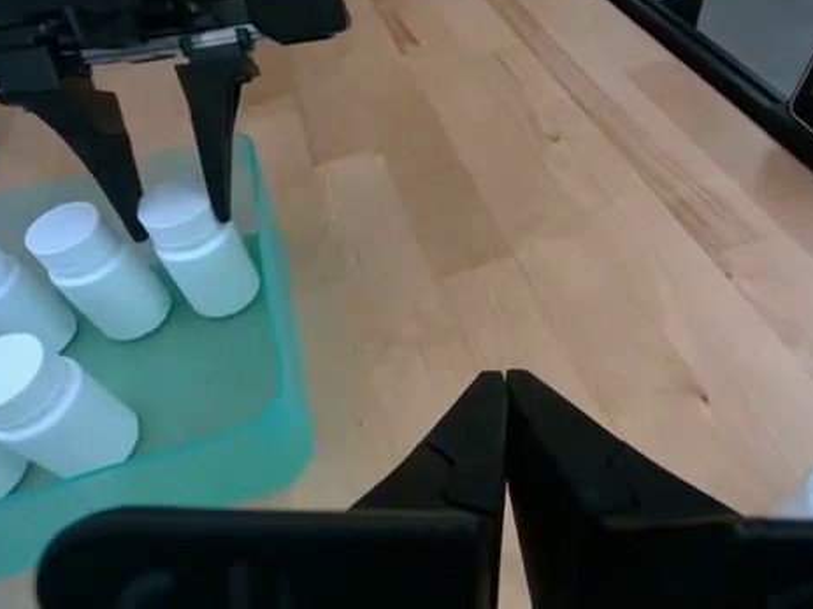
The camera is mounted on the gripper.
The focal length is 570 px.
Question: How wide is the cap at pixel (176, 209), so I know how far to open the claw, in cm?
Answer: 3.1 cm

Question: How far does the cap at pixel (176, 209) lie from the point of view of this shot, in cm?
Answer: 26.6 cm

